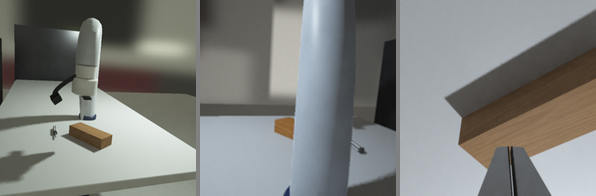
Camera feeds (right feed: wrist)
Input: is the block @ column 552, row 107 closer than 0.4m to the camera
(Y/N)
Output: Y
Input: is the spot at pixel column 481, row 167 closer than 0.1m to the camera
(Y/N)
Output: N
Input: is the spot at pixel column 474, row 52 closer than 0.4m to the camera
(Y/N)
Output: Y
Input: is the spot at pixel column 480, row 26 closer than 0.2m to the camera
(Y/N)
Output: Y
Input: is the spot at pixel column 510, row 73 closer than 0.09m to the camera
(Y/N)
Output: N
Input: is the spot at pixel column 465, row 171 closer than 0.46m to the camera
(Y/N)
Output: Y
